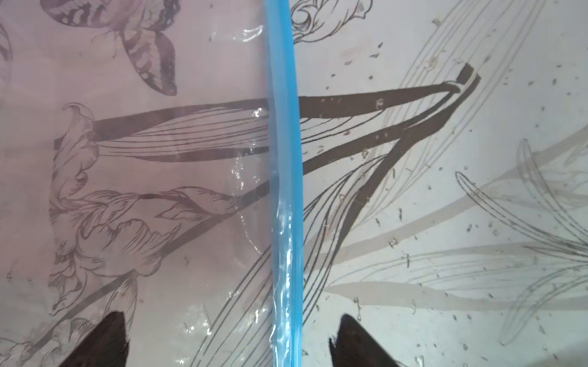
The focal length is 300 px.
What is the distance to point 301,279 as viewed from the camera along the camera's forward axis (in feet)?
0.48

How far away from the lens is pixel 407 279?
0.508ft

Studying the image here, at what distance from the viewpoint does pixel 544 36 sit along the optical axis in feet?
0.52

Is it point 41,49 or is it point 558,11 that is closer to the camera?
point 41,49

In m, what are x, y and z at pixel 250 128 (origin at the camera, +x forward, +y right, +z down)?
(0.147, -0.023, -0.026)

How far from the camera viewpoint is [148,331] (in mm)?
145

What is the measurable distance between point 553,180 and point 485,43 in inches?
2.53

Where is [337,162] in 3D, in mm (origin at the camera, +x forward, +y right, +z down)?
(151, 19, -10)

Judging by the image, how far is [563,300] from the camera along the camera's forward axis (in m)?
0.16

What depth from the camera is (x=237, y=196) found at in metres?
0.15

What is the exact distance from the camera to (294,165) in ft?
0.48

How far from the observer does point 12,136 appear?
5.33 inches

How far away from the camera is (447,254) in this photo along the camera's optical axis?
0.16m

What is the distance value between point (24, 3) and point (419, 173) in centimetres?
22.8

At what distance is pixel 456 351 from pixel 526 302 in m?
0.04

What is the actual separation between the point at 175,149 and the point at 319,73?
0.08m

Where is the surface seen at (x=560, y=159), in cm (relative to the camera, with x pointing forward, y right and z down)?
(15.9, 11.4, -1.1)

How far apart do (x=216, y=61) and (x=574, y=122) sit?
0.17 metres

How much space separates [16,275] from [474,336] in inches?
9.07
